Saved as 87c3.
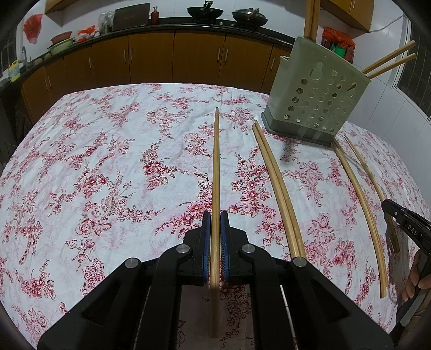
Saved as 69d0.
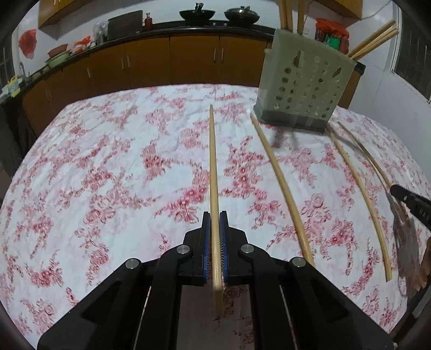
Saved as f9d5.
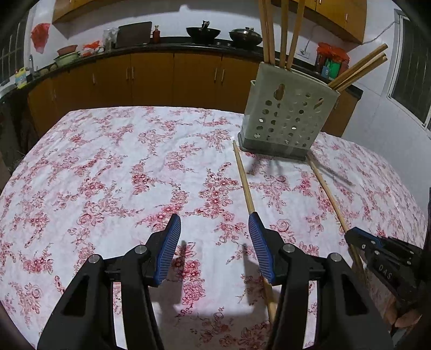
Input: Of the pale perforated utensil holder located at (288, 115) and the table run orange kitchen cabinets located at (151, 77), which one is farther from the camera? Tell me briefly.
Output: The more distant is the table run orange kitchen cabinets.
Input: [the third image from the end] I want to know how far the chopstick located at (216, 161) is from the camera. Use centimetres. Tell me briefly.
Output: 17.0 cm from the camera.
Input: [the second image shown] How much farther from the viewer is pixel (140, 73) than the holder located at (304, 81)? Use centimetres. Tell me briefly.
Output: My estimate is 92.9 cm.
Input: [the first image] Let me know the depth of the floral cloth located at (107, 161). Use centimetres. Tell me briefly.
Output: The depth is 15.2 cm.
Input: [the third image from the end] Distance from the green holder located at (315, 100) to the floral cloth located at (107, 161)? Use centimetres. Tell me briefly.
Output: Estimated: 26.4 cm.
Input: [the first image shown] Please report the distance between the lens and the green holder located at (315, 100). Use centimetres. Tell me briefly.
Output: The depth is 17.6 cm.
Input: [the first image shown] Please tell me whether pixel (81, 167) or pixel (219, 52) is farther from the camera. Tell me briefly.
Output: pixel (219, 52)
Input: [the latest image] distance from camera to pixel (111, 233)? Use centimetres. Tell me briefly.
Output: Depth: 13.7 cm.
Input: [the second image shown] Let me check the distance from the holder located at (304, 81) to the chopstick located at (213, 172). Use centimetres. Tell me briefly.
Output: Looks like 17.6 cm.
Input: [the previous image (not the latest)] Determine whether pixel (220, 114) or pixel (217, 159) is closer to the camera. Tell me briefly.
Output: Pixel (217, 159) is nearer the lens.
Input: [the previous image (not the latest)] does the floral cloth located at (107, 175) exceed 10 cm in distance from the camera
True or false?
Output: True.
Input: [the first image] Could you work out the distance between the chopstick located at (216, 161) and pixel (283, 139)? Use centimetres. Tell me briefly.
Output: Around 11.8 cm, point to point.
